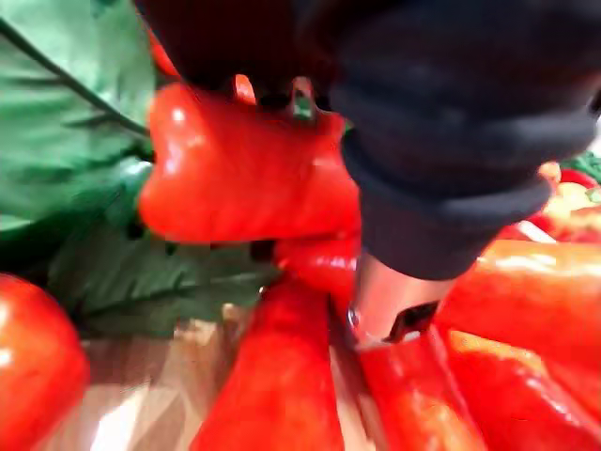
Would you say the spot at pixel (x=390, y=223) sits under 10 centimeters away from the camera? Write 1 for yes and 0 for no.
1
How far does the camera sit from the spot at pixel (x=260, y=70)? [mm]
Approximately 77 millimeters
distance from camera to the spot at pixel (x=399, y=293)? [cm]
Approximately 7.5 centimeters
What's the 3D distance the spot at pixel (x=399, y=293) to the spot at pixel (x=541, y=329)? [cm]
Approximately 5.0 centimeters
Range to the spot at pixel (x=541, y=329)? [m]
Approximately 0.086 meters
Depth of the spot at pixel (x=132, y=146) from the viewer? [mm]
Approximately 109 millimeters
